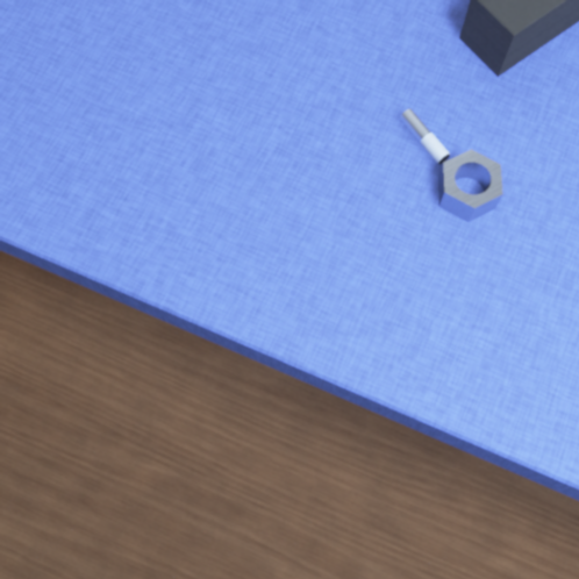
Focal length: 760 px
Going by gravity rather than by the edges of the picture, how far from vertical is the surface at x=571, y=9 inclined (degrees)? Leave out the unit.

0

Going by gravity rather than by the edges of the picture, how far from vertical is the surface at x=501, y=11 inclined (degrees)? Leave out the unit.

89

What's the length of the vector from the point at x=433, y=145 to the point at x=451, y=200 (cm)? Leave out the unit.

4.6

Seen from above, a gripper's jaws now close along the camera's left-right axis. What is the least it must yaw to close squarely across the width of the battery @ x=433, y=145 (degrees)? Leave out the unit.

33

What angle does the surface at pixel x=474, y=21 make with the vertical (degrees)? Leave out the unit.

0

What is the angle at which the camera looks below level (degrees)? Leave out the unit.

68

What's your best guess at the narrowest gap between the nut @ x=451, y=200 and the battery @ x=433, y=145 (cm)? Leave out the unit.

0.8

